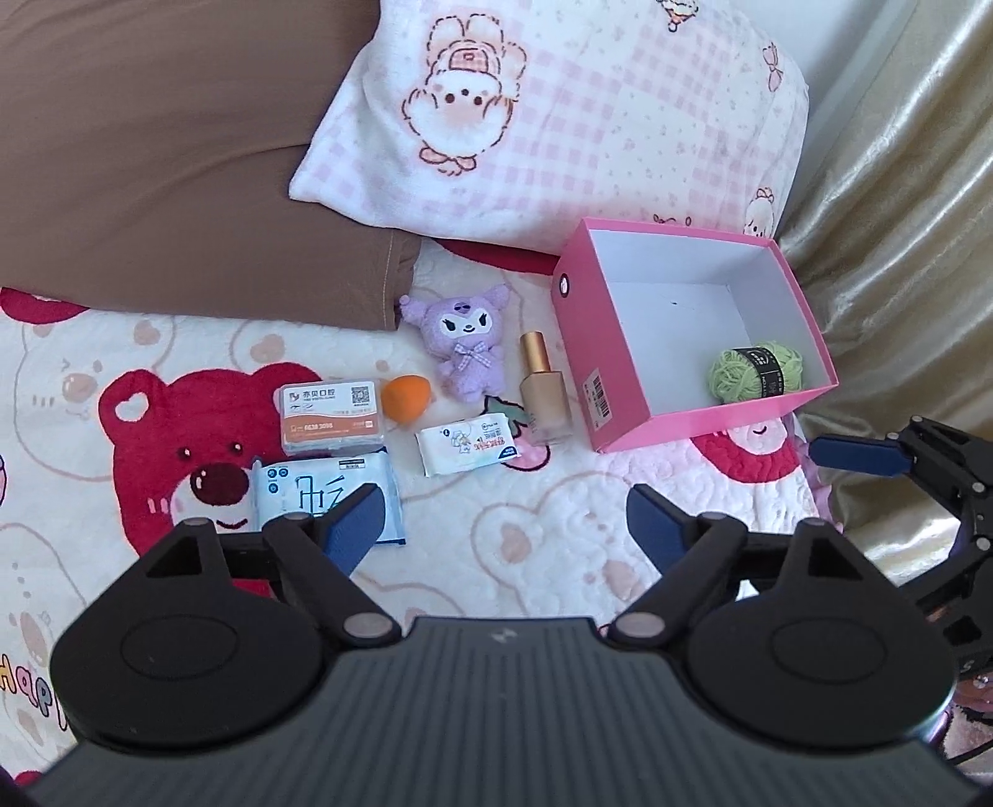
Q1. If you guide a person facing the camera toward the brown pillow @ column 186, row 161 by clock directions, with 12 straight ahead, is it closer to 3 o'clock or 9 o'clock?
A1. 3 o'clock.

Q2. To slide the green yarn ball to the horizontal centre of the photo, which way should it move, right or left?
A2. Left.

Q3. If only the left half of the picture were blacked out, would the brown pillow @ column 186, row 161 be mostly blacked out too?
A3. Yes.

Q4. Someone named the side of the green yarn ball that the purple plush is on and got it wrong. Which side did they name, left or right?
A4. Right.

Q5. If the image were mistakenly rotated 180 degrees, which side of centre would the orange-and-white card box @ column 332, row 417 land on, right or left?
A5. Right.

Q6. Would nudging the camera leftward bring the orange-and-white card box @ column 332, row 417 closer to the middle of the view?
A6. Yes.

